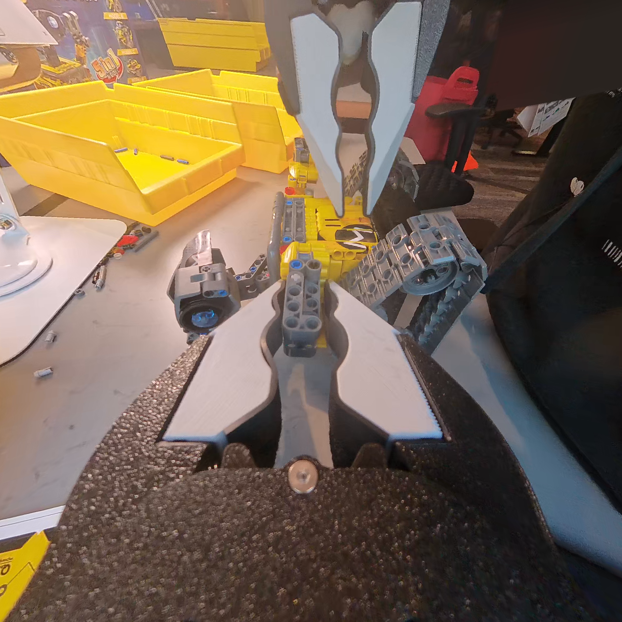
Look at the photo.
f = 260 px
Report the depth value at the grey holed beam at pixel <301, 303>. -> 10.9 cm
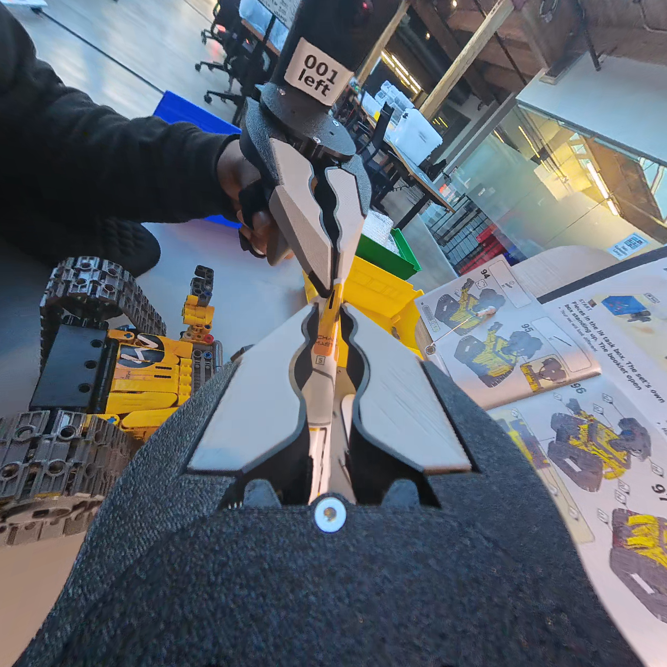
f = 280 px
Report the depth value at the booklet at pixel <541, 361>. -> 28.5 cm
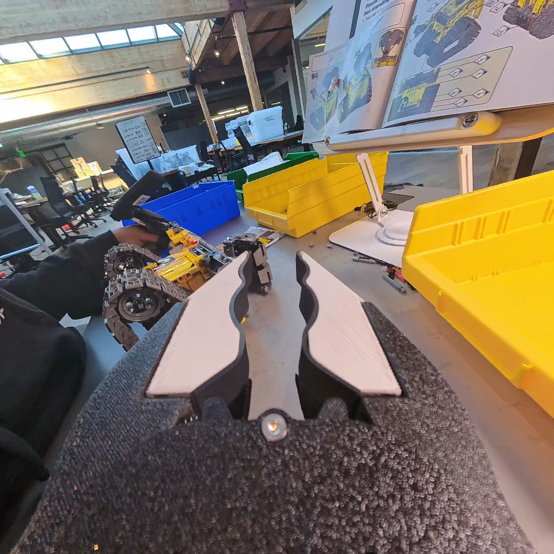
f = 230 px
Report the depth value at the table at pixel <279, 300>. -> 32.6 cm
